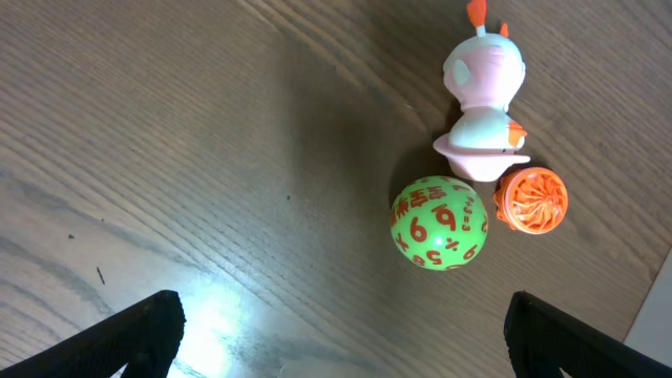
Edge to edge, how wide is the green ball?
(A) 6.2 cm
(B) 3.6 cm
A
How far apart are the green ball near (439, 214) and the pink-and-white duck-like toy near (484, 66) in real space, point to point?
(A) 5.5 cm
(B) 11.0 cm
B
Quick one: depth of the green ball?
(A) 21.1 cm
(B) 46.3 cm
A
